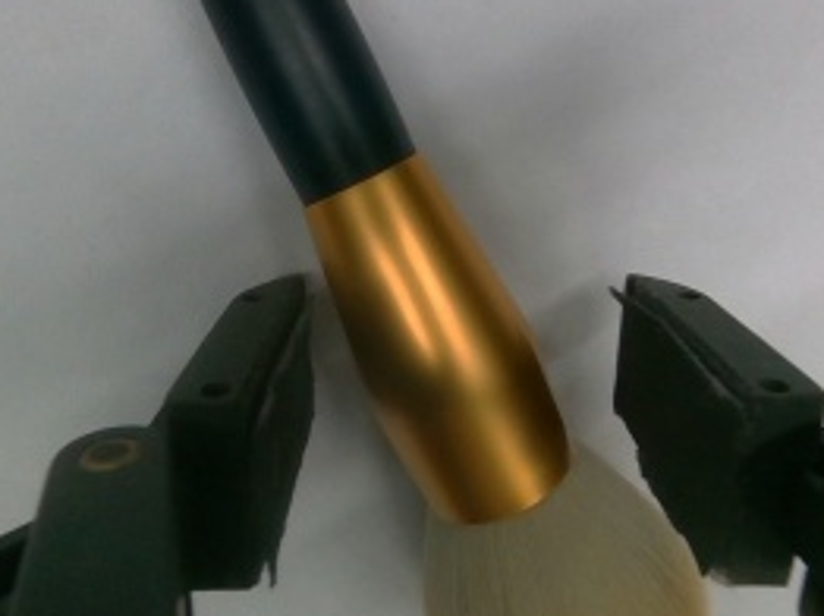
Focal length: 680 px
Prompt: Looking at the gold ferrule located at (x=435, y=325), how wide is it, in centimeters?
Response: 2.0 centimetres

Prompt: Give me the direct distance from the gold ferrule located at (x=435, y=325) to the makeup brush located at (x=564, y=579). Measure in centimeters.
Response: 3.5 centimetres

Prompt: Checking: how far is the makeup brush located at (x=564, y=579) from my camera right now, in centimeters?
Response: 8.2 centimetres

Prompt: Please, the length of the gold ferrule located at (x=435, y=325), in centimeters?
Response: 4.2 centimetres

